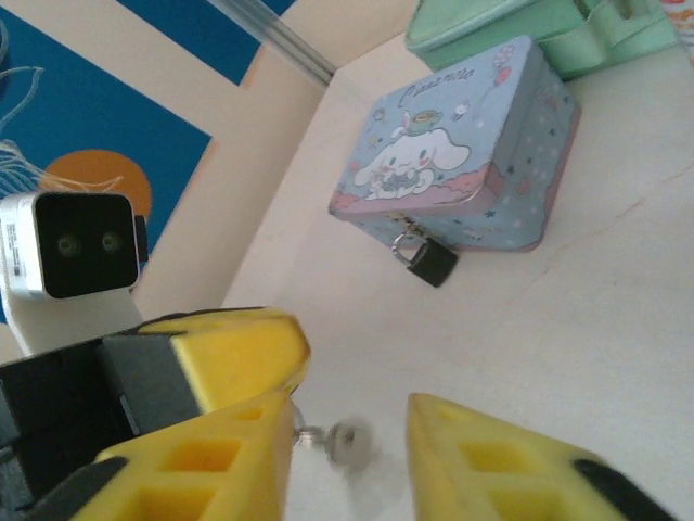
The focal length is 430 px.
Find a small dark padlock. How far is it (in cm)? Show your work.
Position in the image: (432, 263)
Opposite edges: (412, 272), (433, 239)
Apparent size = √((433 − 412)² + (272 − 239)²) = 39 px
True size ≈ 3.1 cm
Depth = focal length × true size ÷ apparent size = 430 × 3.1 ÷ 39 = 34.2 cm
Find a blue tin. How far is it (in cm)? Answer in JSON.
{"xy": [457, 163], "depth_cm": 27.8}
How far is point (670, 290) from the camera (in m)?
0.218
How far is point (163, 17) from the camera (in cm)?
71.1
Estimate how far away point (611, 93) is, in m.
0.299
